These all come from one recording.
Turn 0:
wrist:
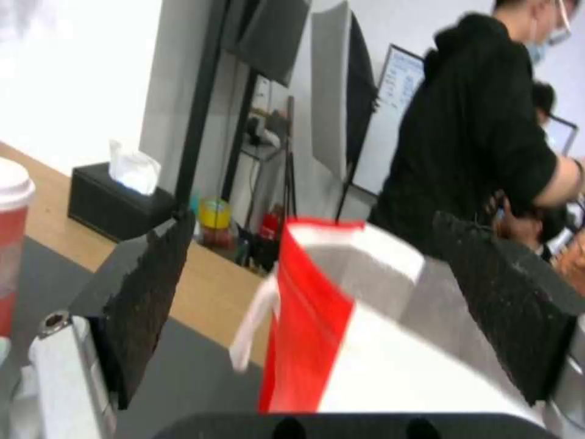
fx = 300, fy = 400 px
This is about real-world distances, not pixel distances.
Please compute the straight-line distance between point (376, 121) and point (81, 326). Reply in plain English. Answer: Around 269.0 centimetres.
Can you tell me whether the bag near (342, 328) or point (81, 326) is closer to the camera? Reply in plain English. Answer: Looks like point (81, 326).
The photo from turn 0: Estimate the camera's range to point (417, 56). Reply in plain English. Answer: Approximately 236.4 centimetres.
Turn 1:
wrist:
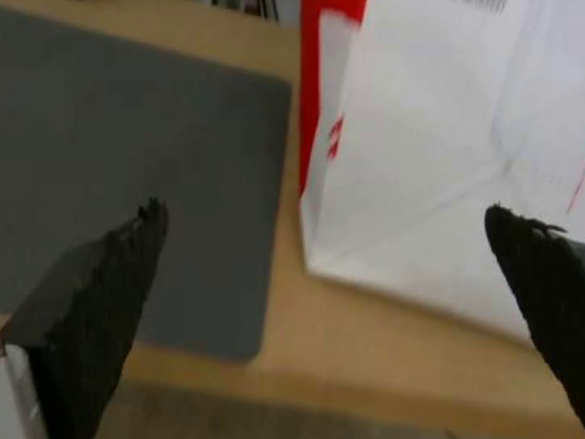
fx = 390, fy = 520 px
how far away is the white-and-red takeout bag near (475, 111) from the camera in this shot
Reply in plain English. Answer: Depth: 22.4 centimetres.
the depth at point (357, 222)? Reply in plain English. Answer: Depth: 26.5 centimetres.
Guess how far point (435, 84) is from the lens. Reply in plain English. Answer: Point (435, 84) sits about 22.6 centimetres away.
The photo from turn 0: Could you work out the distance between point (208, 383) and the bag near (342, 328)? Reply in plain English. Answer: Roughly 36.7 centimetres in a straight line.
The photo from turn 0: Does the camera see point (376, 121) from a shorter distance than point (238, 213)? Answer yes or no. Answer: No
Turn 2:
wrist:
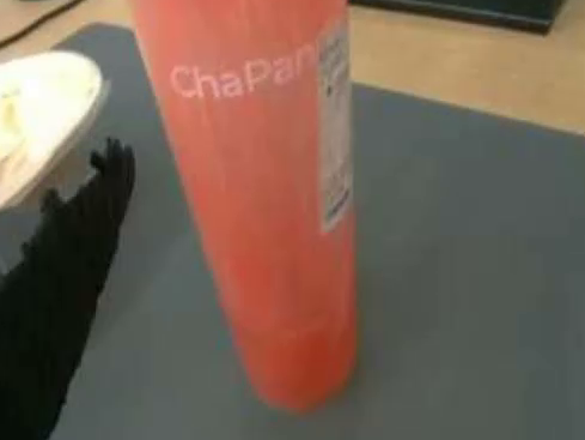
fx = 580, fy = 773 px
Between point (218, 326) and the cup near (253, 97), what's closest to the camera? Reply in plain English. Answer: The cup near (253, 97), it seems.
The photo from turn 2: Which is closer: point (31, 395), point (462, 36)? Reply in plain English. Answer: Point (31, 395) is nearer the lens.
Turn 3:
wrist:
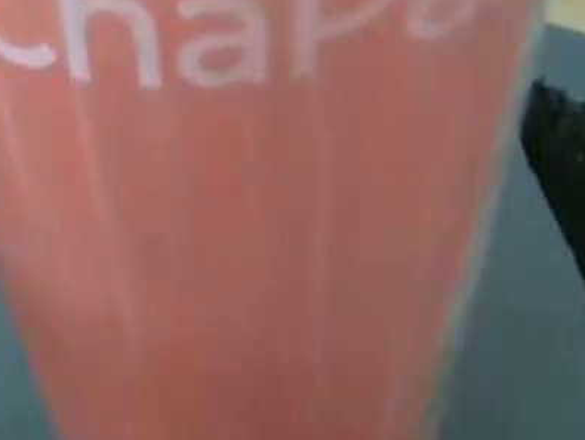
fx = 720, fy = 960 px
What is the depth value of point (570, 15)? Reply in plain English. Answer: 28.4 centimetres, roughly.
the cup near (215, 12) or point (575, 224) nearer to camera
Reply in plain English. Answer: That would be the cup near (215, 12).
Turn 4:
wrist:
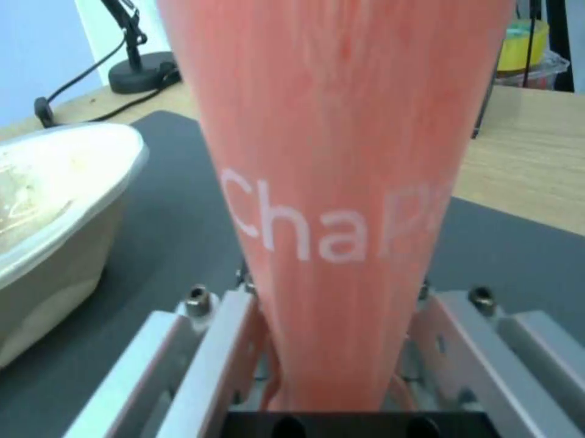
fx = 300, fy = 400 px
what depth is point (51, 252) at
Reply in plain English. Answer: Around 14.8 centimetres.
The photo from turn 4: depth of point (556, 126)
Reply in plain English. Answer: 32.6 centimetres, roughly.
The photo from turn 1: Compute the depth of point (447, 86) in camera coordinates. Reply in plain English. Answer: Looks like 22.4 centimetres.
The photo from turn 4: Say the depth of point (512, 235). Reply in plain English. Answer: About 21.7 centimetres from the camera.
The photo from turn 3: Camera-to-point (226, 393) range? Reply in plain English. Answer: Looks like 7.7 centimetres.
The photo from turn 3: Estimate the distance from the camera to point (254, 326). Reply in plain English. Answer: 7.1 centimetres.
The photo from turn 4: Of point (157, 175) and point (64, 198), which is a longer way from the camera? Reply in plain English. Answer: The more distant is point (157, 175).
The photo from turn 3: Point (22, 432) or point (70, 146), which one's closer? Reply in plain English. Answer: It looks like point (70, 146) is nearer.
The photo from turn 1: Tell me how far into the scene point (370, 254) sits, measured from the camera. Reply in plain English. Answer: Close to 27.0 centimetres.
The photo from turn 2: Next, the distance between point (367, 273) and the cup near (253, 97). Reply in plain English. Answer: The distance is about 14.5 centimetres.
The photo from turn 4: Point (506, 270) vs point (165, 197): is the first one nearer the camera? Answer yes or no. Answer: Yes
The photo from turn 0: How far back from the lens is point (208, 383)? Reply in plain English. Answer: Point (208, 383) sits about 49.6 centimetres away.
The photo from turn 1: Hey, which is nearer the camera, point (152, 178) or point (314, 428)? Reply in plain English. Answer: Point (152, 178).
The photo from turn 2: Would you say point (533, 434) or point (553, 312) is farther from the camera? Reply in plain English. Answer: Point (553, 312), by depth.
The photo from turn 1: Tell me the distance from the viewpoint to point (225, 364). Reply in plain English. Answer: Approximately 23.2 centimetres.
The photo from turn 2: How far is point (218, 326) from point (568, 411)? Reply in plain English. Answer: roughly 16.6 centimetres
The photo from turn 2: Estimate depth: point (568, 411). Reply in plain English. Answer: Close to 23.5 centimetres.
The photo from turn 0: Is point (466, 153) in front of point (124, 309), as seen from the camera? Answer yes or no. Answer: No
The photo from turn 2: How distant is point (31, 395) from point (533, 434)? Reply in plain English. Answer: ~20.2 centimetres
